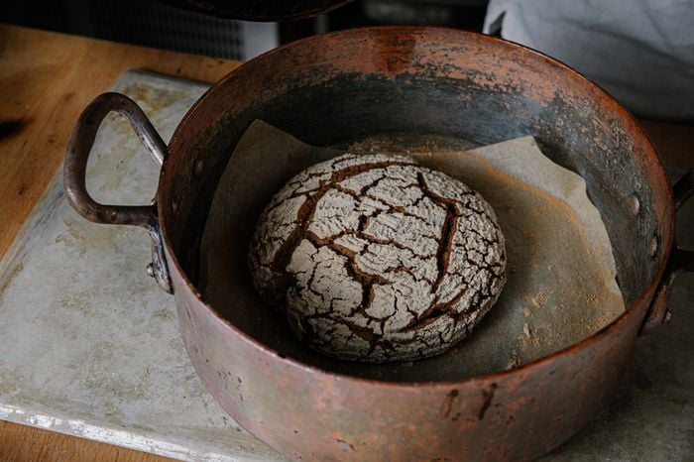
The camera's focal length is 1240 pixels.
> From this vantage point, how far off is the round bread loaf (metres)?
About 0.980 m.
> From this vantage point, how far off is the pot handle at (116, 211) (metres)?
About 0.887 m.
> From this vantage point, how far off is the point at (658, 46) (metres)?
About 1.219 m.
